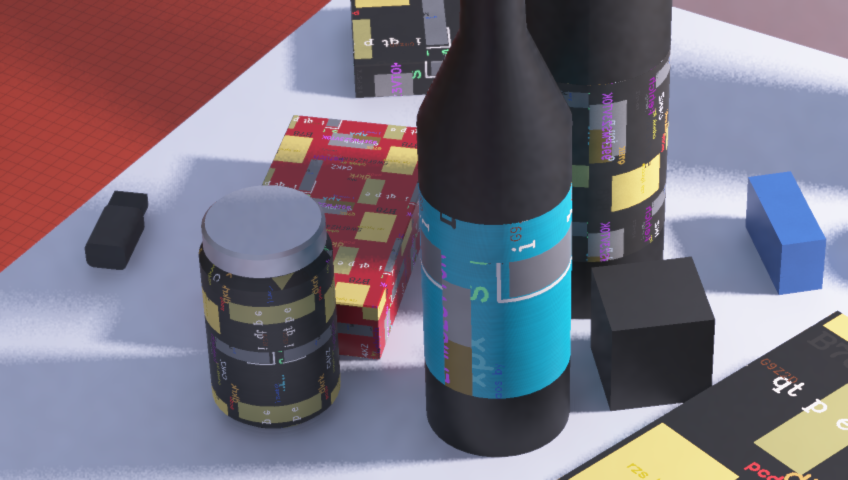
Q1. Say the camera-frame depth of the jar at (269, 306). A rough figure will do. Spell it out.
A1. One hundred thirty-three centimetres.

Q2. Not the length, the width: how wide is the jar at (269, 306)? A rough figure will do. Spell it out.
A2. Seven centimetres.

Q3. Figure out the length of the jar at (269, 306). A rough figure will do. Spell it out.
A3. Thirteen centimetres.

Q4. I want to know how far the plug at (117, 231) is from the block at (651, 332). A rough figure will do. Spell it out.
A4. Thirty-three centimetres.

